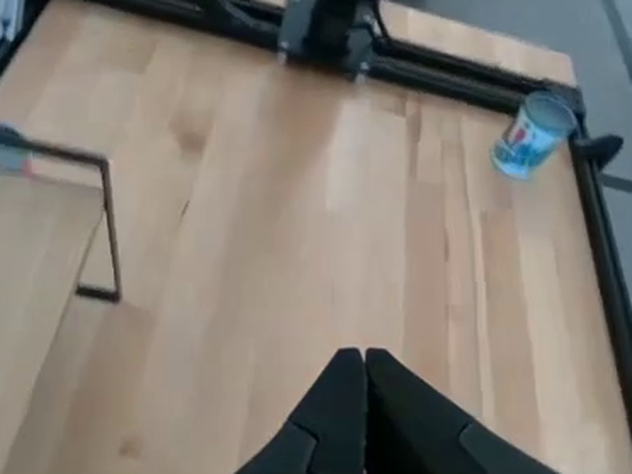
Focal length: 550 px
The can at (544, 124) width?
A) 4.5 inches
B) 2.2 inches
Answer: B) 2.2 inches
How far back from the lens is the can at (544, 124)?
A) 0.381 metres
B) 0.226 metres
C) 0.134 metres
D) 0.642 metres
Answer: D) 0.642 metres
